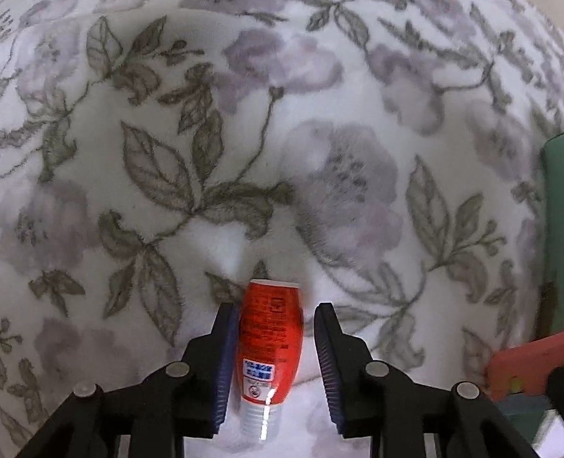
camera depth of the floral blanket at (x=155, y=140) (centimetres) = 14.3
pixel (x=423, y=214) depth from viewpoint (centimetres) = 15.2
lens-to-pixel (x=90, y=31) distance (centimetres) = 14.1
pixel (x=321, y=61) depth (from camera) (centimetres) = 15.9
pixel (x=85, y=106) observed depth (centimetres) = 14.1
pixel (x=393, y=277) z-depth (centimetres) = 14.5
